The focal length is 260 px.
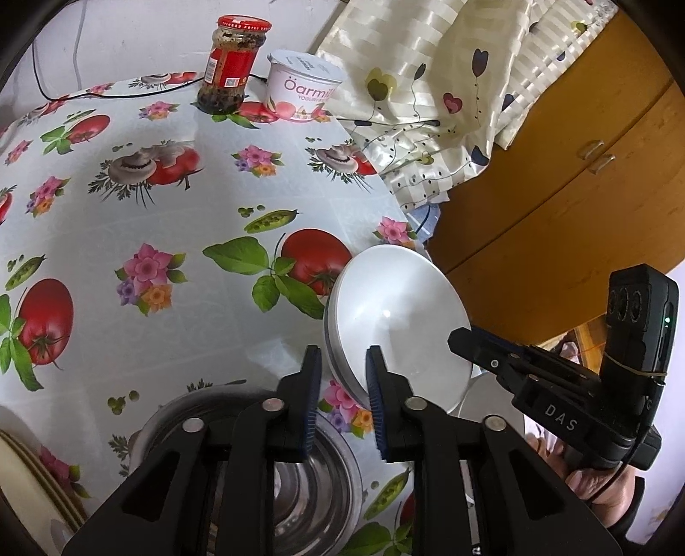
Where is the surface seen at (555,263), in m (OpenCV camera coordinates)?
(0.676, -0.076, 0.624)

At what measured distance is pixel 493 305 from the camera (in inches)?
33.19

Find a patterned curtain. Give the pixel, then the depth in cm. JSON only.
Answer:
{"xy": [450, 94], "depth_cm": 43.3}

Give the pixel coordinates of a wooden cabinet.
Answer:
[578, 193]

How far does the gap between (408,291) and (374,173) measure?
0.687ft

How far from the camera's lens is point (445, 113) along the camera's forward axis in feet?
1.483

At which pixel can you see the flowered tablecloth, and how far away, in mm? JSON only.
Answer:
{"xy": [180, 205], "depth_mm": 189}

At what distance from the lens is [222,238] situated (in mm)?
196

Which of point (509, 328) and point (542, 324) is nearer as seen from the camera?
point (542, 324)

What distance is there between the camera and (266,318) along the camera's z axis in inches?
7.30

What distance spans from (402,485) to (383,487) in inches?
0.75

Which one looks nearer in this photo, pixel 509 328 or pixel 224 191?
pixel 224 191

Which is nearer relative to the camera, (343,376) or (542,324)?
(343,376)

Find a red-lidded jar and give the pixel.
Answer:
(229, 64)

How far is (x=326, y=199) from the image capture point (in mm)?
268

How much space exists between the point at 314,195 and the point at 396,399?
232 millimetres

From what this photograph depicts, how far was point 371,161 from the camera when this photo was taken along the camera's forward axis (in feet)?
1.569

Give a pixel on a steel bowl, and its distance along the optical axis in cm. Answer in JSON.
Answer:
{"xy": [308, 483], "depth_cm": 14.4}

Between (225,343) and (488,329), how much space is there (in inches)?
37.84

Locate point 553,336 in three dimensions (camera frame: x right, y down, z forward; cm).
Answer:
(71.6, 16.6, 66.3)

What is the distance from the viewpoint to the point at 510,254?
29.74 inches

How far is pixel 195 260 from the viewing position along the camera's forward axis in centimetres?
17.8

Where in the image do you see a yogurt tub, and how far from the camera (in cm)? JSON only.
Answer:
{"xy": [300, 88], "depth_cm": 26.6}
